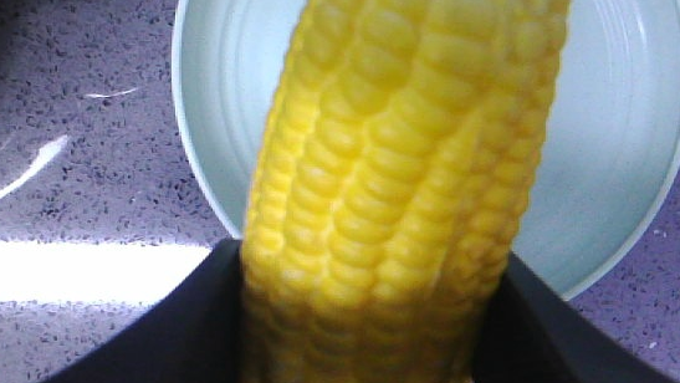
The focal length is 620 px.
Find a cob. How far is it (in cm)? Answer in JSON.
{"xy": [402, 152], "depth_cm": 8.4}
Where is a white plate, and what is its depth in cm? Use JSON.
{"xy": [619, 121], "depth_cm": 25.0}
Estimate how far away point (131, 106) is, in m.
0.246
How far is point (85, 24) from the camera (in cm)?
24.6
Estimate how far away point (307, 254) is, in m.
0.092
